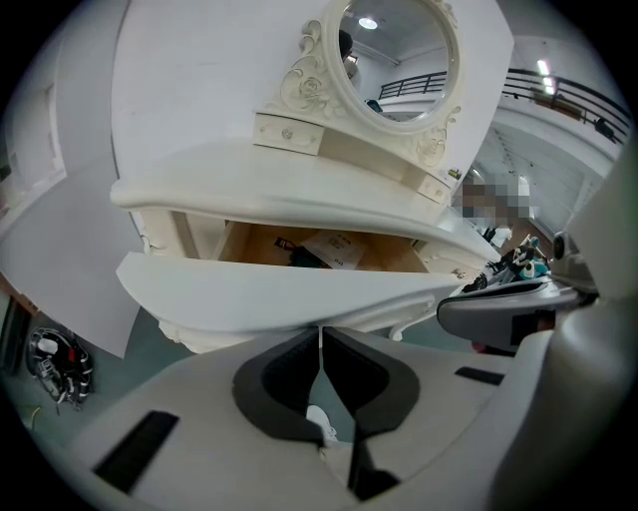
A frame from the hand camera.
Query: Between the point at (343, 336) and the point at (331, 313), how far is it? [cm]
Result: about 2.7 cm
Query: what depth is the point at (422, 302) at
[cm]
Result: about 16.1 cm
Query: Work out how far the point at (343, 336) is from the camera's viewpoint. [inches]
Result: about 3.5 in
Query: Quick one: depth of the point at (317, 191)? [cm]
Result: about 16.4 cm
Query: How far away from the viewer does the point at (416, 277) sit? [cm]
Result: about 15.4 cm
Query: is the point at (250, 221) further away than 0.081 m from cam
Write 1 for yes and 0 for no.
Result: 1
